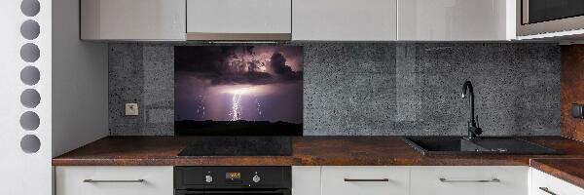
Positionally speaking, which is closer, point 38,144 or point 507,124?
point 38,144

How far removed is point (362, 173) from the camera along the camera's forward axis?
241 cm

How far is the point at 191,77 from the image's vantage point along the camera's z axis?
310 centimetres

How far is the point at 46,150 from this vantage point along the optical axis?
94.3 inches

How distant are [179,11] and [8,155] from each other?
97cm

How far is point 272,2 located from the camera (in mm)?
2693

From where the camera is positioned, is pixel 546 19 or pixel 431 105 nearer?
pixel 546 19

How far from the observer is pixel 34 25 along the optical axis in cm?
245

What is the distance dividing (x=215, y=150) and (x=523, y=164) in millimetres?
1314

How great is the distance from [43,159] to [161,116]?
32.0 inches

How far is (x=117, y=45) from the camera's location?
122 inches

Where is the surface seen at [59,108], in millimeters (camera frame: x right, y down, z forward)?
(-999, 48, 2479)

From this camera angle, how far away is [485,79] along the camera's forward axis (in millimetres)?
3113

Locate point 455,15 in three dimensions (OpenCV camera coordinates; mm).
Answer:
(767, -387, 2711)

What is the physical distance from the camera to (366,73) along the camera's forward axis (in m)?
3.11

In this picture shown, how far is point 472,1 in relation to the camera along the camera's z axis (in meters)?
2.72

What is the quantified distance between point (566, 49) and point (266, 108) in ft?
5.31

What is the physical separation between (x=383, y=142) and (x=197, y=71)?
1058mm

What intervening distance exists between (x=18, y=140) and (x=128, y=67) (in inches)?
31.4

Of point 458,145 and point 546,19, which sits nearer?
point 546,19

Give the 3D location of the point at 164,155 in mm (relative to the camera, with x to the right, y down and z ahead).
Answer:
(-542, 247, 2459)
